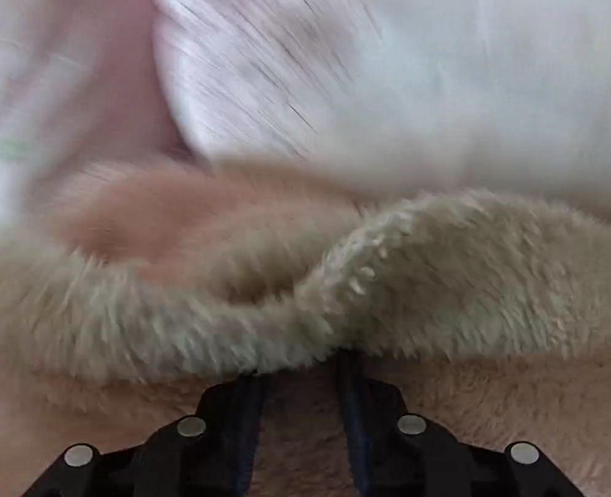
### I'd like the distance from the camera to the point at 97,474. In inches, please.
2.3 in

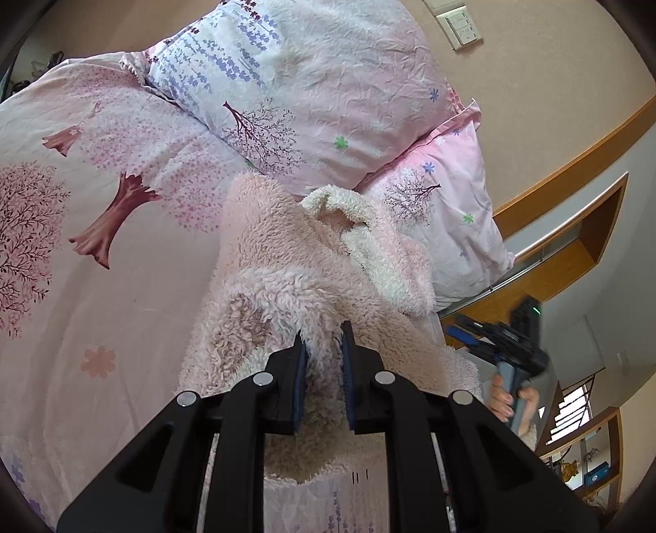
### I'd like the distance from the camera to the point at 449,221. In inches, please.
18.5 in

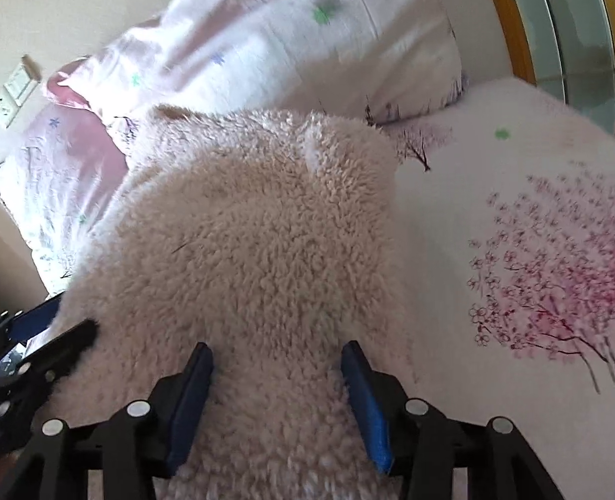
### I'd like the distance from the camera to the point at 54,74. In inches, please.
12.2 in

